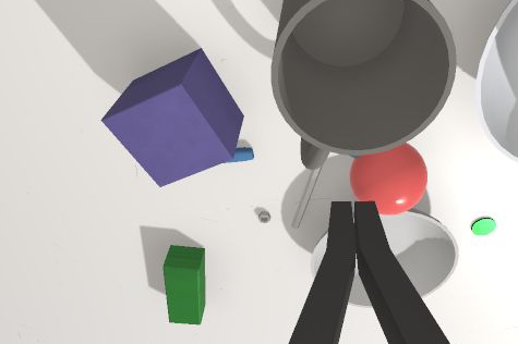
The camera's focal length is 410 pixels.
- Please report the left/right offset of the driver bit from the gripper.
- Left 20 mm.
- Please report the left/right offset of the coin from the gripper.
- Right 142 mm.
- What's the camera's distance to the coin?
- 372 mm.
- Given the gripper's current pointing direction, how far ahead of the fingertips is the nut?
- 167 mm.
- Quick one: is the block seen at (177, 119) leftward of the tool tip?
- Yes.
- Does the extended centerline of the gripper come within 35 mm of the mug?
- Yes.
